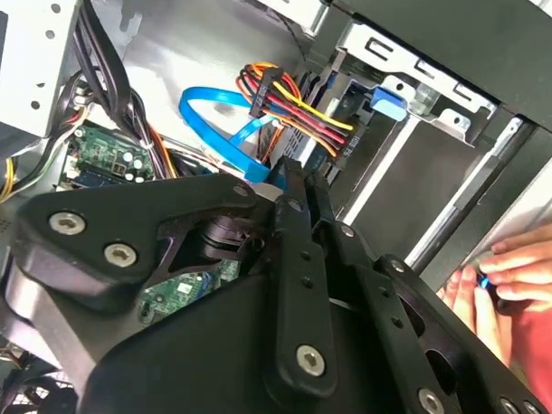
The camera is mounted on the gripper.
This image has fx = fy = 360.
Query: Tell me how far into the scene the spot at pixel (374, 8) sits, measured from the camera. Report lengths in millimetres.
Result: ~138 mm
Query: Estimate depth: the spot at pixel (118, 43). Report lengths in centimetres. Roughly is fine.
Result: ~23 cm
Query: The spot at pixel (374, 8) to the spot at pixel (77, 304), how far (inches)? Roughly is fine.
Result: ~6 in
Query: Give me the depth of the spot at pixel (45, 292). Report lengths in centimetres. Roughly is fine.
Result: ~6 cm
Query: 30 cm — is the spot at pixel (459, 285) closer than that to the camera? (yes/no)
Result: no
